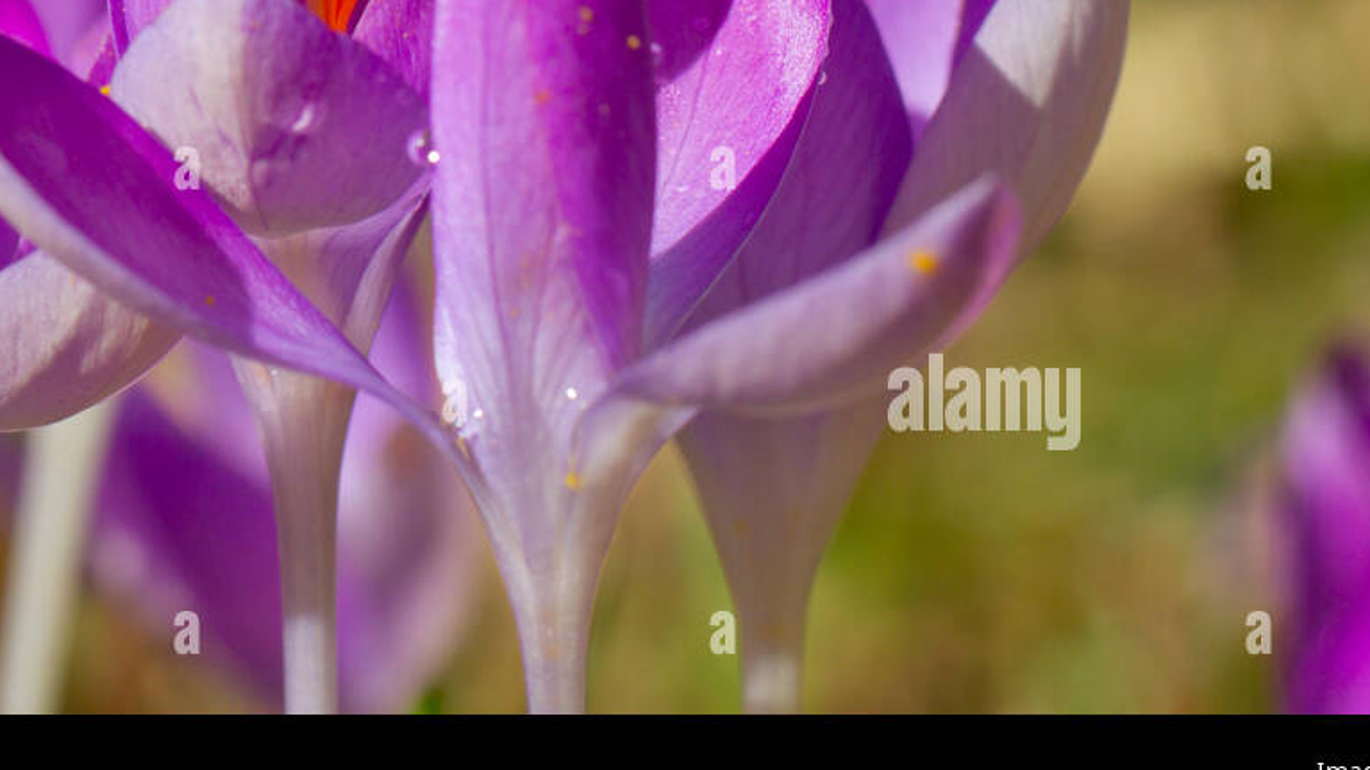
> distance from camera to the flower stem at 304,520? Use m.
0.123
